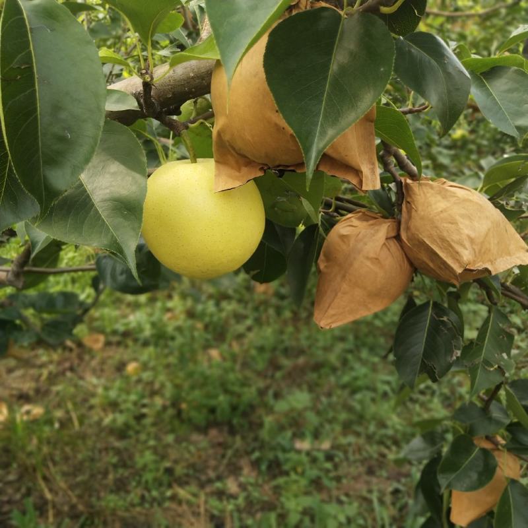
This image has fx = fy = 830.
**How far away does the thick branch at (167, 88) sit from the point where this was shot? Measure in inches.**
Somewhere near 24.9in.

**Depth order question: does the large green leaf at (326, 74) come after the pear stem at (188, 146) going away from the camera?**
No.

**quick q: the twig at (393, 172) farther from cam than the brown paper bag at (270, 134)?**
Yes.

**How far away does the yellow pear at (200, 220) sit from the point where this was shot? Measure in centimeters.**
Roughly 59.7cm.

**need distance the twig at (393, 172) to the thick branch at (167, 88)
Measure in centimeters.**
Just about 20.0cm.

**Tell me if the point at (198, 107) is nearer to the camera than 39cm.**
No.

